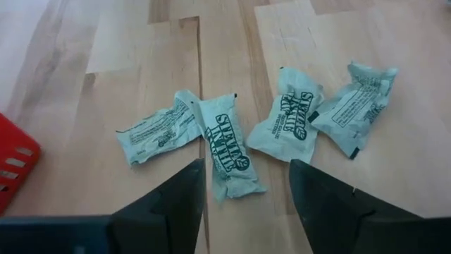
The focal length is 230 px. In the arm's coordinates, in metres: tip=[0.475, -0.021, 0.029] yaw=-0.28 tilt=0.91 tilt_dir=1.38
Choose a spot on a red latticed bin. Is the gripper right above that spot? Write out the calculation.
Red latticed bin: at (19, 148)
Going straight down, the gripper lands at: (248, 171)
Offset right in the image ≈ -0.124 m
Offset up in the image ≈ 0.014 m
Image right, in the arm's axes = (cos(yaw), sin(yaw)) = (cos(-0.28), sin(-0.28)) = (0.961, -0.276)
Image up, in the arm's axes = (-sin(yaw), cos(yaw)) = (0.276, 0.961)
Move = offset right · image right + offset up · image up = -0.124 · (0.961, -0.276) + 0.014 · (0.276, 0.961) = (-0.115, 0.048) m
New position = tip + move = (0.475, -0.021) + (-0.115, 0.048) = (0.360, 0.027) m
Distance to move = √((-0.115)² + 0.048²) = 0.125 m
Lined up (within 0.02 m)? 0.125 ≥ 0.02, so no
